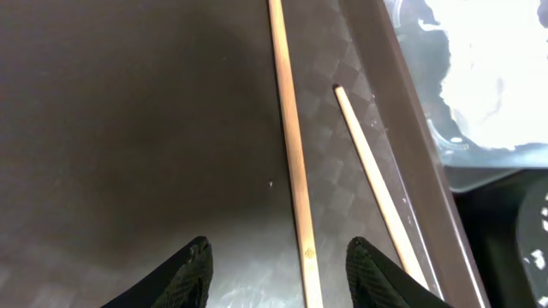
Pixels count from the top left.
**Question:** Find the left/right offset of the longer chopstick at pixel 291,154 relative to the tips of the gripper. In centimetres, please.
**Answer:** Right: 0.8 cm

**Question:** find the forward offset of the longer chopstick at pixel 291,154 from the fingertips along the approach axis
In centimetres, please.
**Answer:** Roughly 5.2 cm

**Question:** Where is the longer chopstick at pixel 291,154 vertically relative to where my hand is pointing, in the wrist camera image? In centimetres, please.
**Answer:** Up: 1.2 cm

